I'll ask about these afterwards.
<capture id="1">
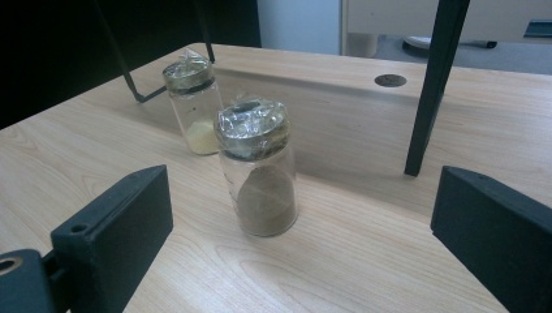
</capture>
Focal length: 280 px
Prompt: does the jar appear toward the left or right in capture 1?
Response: left

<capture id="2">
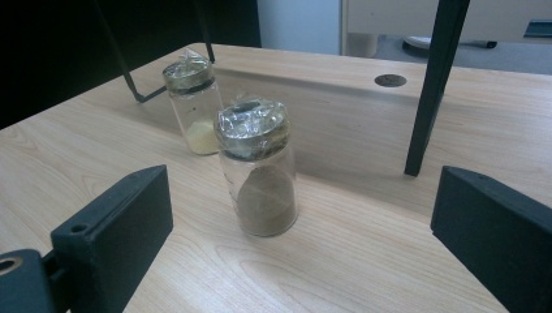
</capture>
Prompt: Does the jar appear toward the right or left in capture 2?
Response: left

